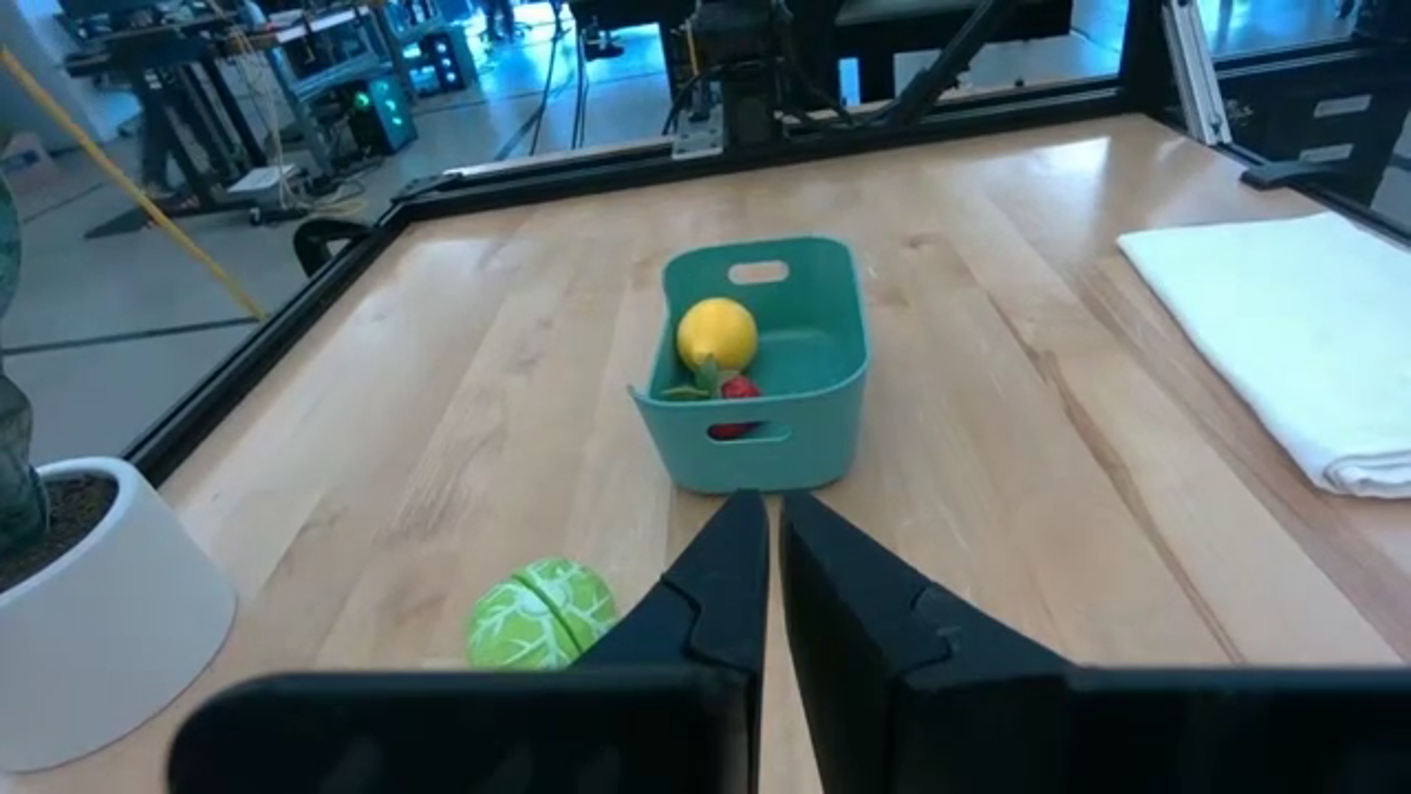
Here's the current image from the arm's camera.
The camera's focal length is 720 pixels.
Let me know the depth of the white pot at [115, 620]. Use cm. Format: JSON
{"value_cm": 25.6}

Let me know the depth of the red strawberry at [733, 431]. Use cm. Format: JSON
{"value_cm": 30.0}

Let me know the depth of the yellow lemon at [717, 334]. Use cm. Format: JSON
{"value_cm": 37.5}

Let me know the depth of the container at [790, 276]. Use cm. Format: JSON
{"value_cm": 40.5}

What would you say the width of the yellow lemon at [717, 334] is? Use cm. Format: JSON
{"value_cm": 4.3}

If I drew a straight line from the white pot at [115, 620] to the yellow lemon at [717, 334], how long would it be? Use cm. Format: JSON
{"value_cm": 27.5}

